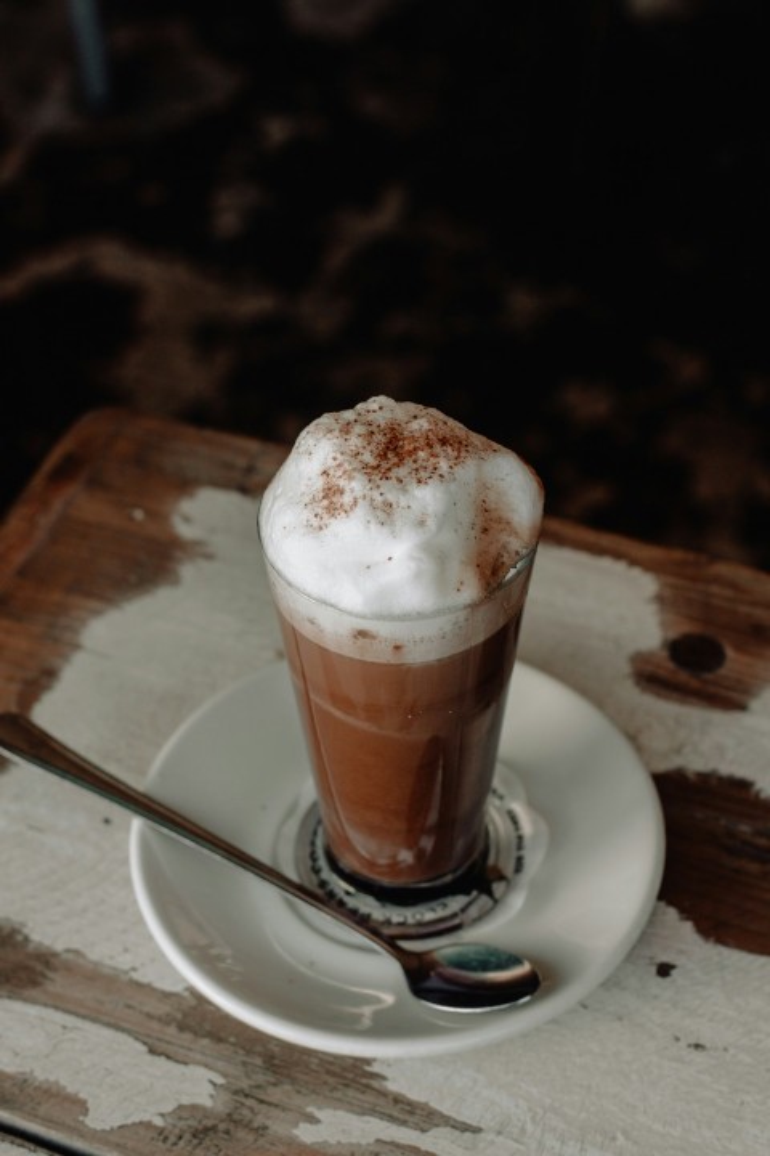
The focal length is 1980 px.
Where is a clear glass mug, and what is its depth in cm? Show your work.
Position in the image: (401, 731)
Edge pixels: (401, 901), (405, 618)
Apparent span = sqrt((405 - 401)^2 + (901 - 618)^2) = 283 px
Physical span: about 8.0 cm
Depth = focal length * physical span / apparent span = 1980 * 8.0 / 283 = 56.0 cm
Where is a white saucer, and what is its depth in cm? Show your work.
Position in the image: (361, 980)
Edge pixels: (135, 888), (660, 859)
Apparent span = sqrt((660 - 135)^2 + (888 - 859)^2) = 526 px
Physical span: about 15.4 cm
Depth = focal length * physical span / apparent span = 1980 * 15.4 / 526 = 58.0 cm
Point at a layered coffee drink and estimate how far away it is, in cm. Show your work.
Position in the image: (400, 628)
Edge pixels: (395, 402), (405, 893)
Apparent span = sqrt((405 - 395)^2 + (893 - 402)^2) = 491 px
Physical span: about 13.0 cm
Depth = focal length * physical span / apparent span = 1980 * 13.0 / 491 = 52.4 cm
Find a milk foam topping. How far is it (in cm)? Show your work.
Position in the image: (398, 509)
Edge pixels: (260, 509), (539, 512)
Apparent span = sqrt((539 - 260)^2 + (512 - 509)^2) = 279 px
Physical span: about 7.2 cm
Depth = focal length * physical span / apparent span = 1980 * 7.2 / 279 = 51.1 cm
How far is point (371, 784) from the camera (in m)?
0.57
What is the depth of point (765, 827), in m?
0.61
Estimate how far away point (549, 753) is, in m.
0.62
